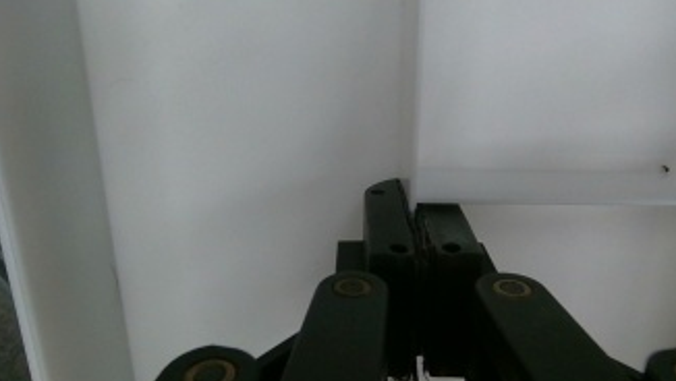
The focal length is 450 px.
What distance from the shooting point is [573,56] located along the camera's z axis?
14.4 cm

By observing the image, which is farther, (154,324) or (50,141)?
(154,324)

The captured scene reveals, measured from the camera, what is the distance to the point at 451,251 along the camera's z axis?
84 mm

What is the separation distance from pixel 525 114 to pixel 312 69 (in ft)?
0.248

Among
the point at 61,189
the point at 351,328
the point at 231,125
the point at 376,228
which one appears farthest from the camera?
the point at 231,125

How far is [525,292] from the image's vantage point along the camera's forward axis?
7.1 centimetres

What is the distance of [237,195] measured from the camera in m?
0.170

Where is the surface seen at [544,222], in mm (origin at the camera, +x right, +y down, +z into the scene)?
(76, 12, 161)

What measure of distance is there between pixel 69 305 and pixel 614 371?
0.507ft

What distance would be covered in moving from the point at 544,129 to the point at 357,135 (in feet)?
0.217

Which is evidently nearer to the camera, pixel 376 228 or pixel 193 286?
pixel 376 228

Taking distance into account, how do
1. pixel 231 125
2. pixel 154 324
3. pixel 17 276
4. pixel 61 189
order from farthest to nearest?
1. pixel 154 324
2. pixel 231 125
3. pixel 61 189
4. pixel 17 276

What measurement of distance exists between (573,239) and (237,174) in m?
0.127

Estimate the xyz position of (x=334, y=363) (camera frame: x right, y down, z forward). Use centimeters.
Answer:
(0.0, 2.2, 5.7)

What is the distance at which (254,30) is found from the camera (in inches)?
5.94

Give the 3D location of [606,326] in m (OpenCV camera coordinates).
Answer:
(0.106, 0.054, 0.170)

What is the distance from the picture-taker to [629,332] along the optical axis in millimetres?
170

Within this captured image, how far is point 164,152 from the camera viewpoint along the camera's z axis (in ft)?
0.550

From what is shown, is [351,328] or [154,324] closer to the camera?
[351,328]

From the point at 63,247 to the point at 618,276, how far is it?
0.195m

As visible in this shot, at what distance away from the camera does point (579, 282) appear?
0.166m

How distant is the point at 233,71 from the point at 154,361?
0.406ft

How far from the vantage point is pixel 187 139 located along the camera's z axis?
166 mm
